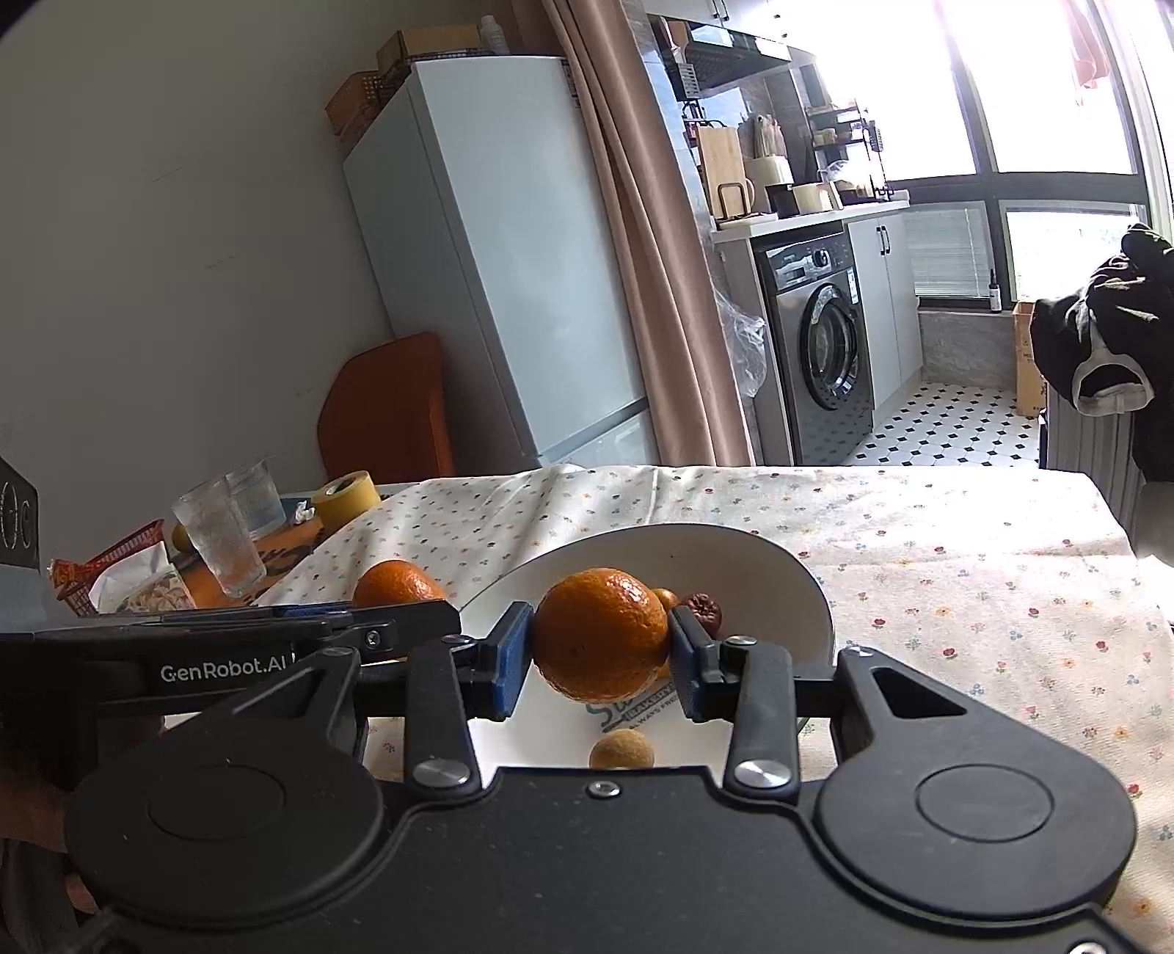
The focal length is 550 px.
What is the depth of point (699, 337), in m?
1.268
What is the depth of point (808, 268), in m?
1.605
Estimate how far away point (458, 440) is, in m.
1.277
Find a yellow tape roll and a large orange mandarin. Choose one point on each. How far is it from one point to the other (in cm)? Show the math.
Yellow tape roll: at (352, 494), depth ≈ 58.0 cm
Large orange mandarin: at (601, 627), depth ≈ 11.9 cm
Offset across the image ≈ 28.6 cm
Depth offset = 58.0 - 11.9 = 46.1 cm
Total distance = sqrt(offset across the image^2 + depth offset^2) = sqrt(28.6^2 + 46.1^2) = 54.3 cm
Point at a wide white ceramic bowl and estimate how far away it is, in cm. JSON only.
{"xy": [764, 591], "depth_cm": 27.2}
